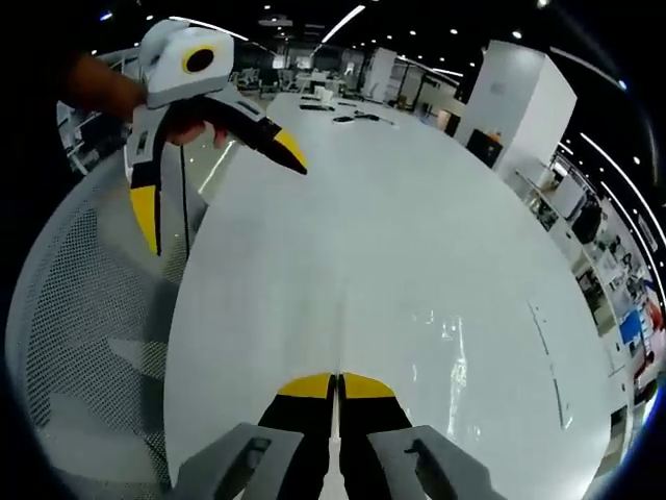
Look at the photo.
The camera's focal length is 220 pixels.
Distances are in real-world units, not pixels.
Query: How far from the spot at pixel (316, 298) is the spot at pixel (262, 185)?
Result: 22.5 cm.
Query: Is the spot at pixel (434, 143) at a shallower depth than the spot at pixel (497, 130)?
Result: Yes.
Query: What distance is the spot at pixel (262, 185) from the camera at?
Result: 33.8 cm.
Query: Is the spot at pixel (316, 298) more than 30 cm from where the picture was taken?
Result: No.
